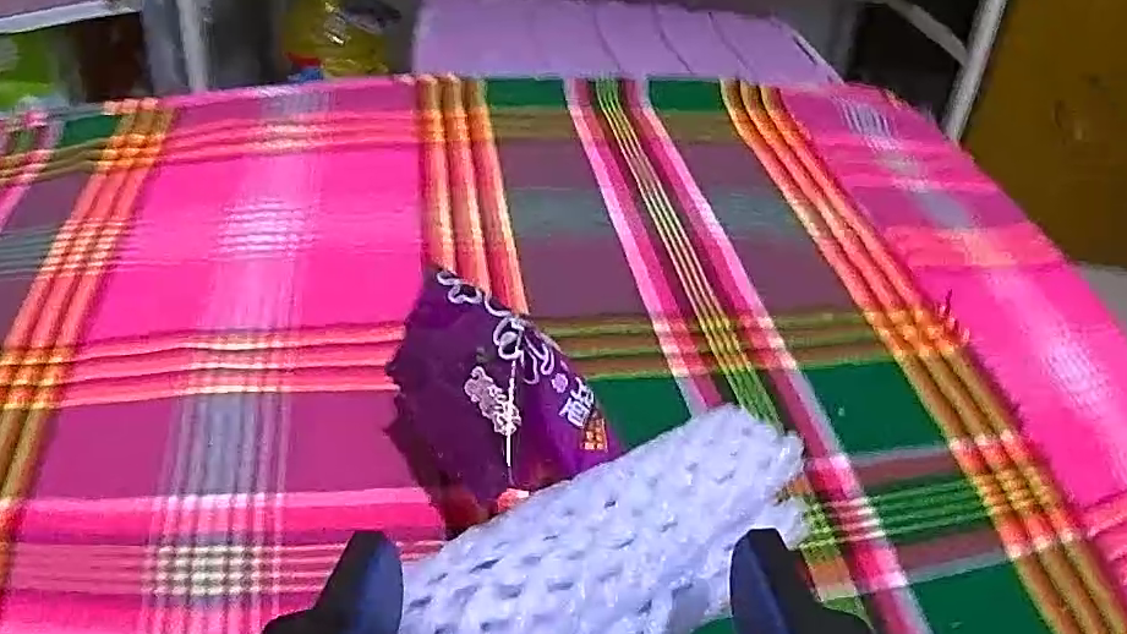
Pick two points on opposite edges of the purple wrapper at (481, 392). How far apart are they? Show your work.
Actual size ≈ 3.4 cm
Edge pixels: (421, 440), (550, 339)
Apparent size = sqrt((550 - 421)^2 + (440 - 339)^2) = 164 px
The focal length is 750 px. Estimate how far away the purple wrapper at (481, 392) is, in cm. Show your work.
Depth = focal length * actual size / apparent size = 750 * 3.4 / 164 = 15.5 cm
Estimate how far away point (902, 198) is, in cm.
30.2
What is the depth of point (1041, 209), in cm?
116.3
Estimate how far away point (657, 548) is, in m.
0.140
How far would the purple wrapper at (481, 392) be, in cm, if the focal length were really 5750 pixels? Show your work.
Depth = focal length * actual size / apparent size = 5750 * 3.4 / 164 = 119.2 cm
